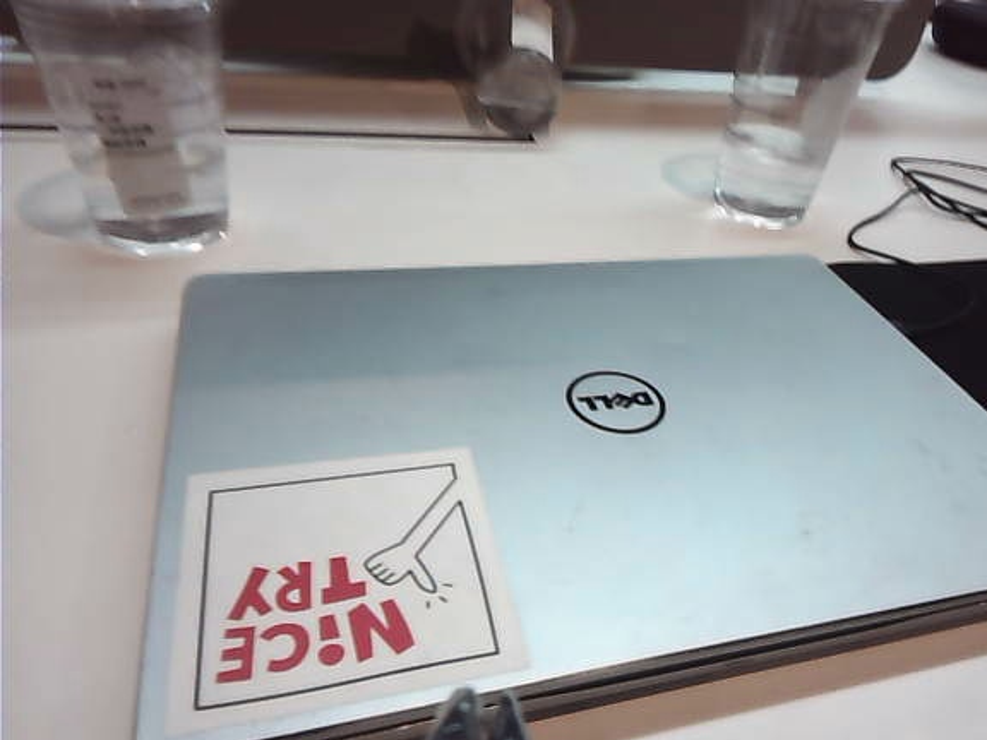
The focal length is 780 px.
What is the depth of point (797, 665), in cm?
24.8
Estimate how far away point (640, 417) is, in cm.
30.7
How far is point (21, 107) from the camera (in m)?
0.52
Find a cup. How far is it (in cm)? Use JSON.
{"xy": [809, 50], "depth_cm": 44.4}
